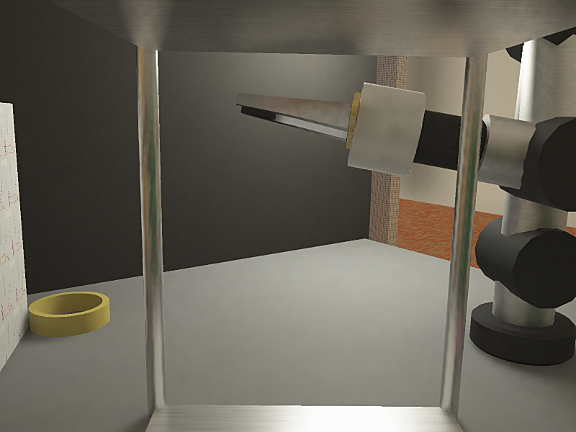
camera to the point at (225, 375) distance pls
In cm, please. 52.2cm
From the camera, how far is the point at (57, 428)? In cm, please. 42.9cm
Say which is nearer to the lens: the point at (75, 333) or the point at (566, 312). The point at (75, 333)
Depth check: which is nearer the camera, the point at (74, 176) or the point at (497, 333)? The point at (497, 333)
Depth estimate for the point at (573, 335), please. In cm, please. 55.9cm
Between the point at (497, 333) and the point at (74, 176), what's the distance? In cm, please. 59.3cm
